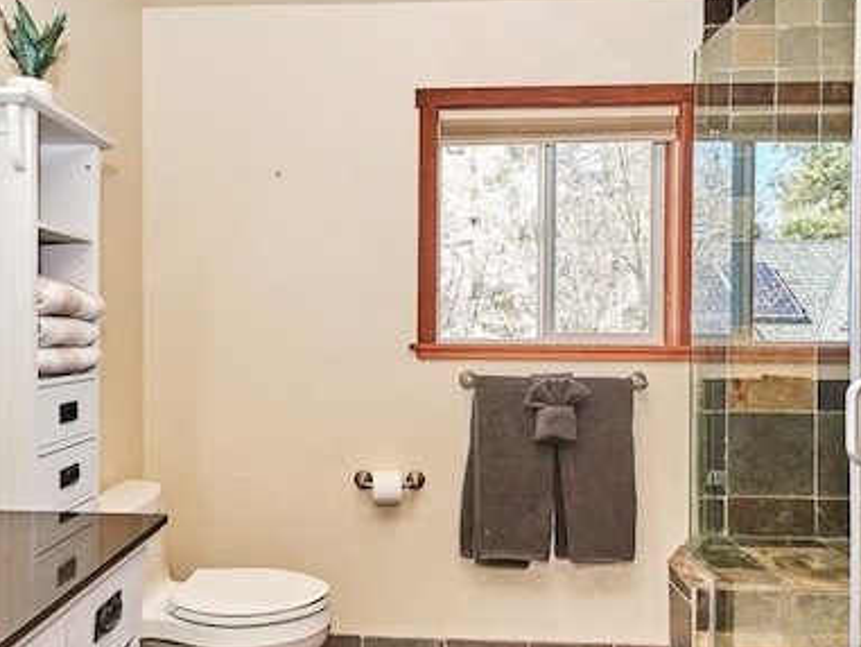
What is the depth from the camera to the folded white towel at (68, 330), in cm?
162.4
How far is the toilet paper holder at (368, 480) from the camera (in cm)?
259.8
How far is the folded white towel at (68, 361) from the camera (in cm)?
161.8
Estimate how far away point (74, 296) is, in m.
1.627
